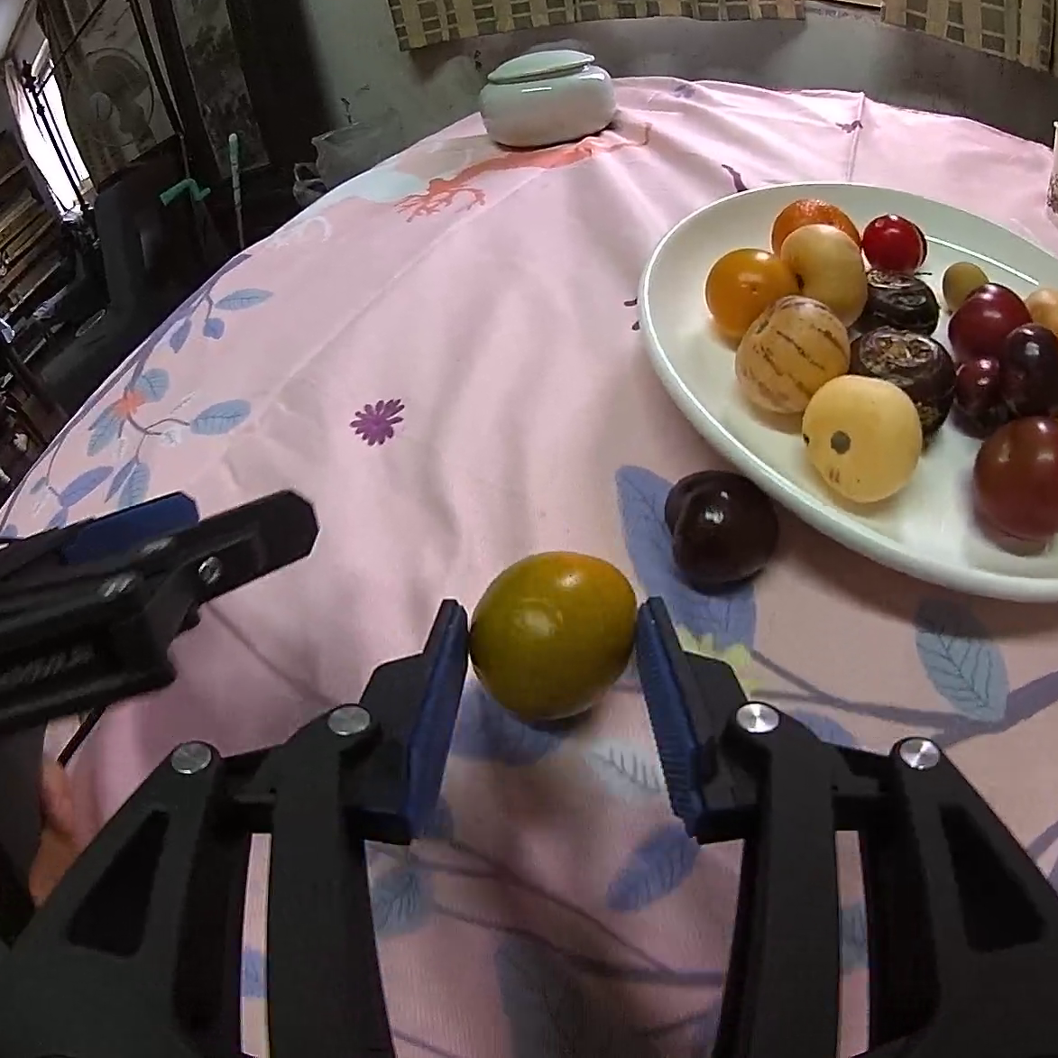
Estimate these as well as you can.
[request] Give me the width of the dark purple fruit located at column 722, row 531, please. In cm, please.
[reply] 3.1 cm
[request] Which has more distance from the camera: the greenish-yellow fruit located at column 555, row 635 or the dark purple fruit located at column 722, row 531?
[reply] the dark purple fruit
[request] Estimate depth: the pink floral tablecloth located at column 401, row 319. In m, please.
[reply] 0.284 m
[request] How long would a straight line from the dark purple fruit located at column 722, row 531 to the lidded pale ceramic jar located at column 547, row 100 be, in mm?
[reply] 469 mm
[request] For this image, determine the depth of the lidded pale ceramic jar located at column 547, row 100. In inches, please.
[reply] 17.1 in
